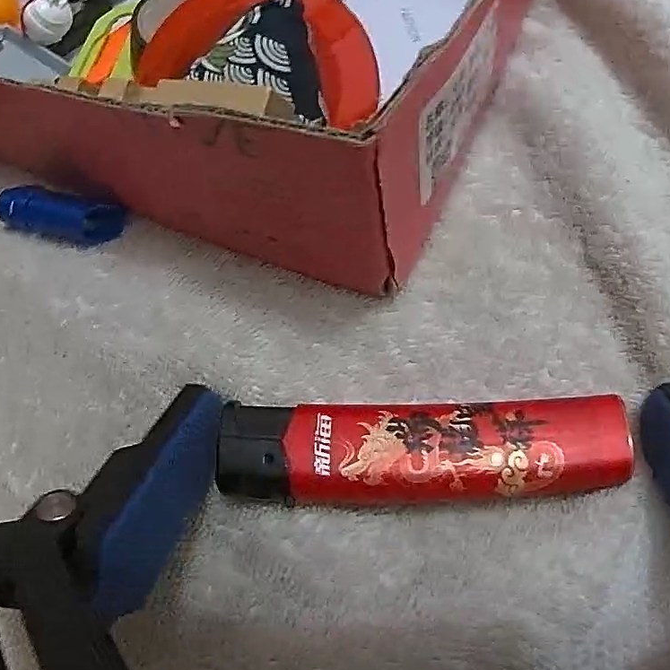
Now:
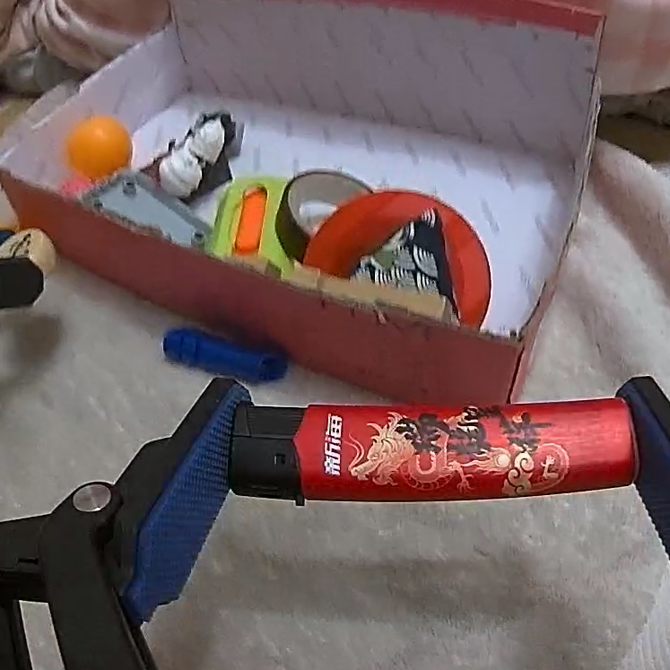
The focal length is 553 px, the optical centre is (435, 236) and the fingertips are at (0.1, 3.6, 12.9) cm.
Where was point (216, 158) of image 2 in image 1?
out of view
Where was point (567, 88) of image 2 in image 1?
out of view
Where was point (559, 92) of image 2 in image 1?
out of view
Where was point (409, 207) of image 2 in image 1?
out of view
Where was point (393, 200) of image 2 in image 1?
out of view
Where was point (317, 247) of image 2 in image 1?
[151, 56]
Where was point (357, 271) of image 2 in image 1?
[186, 75]
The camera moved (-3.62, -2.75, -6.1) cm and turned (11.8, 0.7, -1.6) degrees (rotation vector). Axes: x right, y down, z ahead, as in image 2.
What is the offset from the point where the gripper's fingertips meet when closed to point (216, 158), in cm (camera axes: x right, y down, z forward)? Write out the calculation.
Same point in image 1: out of view, so can't triangulate
Estimated depth ≈ 25.8 cm
Right of the camera ≈ -10.9 cm
Down from the camera ≈ -3.9 cm
From the fingertips = (right, down, depth) - fingertips = (-10.9, -3.9, 25.8) - (0.1, 3.6, 12.9) = (-11.0, -7.5, 12.9) cm
Between the fingers? no
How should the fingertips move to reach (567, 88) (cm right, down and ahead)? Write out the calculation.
Same point in image 1: out of view, so can't triangulate
Estimated depth ≈ 26.6 cm
Right of the camera ≈ 6.6 cm
Down from the camera ≈ -7.5 cm
From the fingertips = (right, down, depth) - fingertips = (6.6, -7.5, 26.6) - (0.1, 3.6, 12.9) = (6.5, -11.1, 13.7) cm
Between the fingers? no
